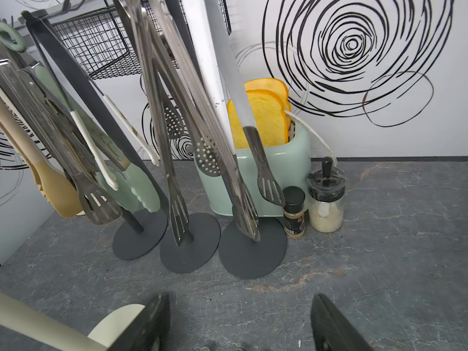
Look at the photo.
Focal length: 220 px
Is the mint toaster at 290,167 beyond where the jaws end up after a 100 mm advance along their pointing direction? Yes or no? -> yes
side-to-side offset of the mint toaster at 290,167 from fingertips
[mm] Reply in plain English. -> Maybe 83 mm to the right.
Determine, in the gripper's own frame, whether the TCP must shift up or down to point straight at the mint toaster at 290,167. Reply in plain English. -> Go down.
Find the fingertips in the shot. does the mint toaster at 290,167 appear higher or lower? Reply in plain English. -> The mint toaster at 290,167 is higher in the shot.
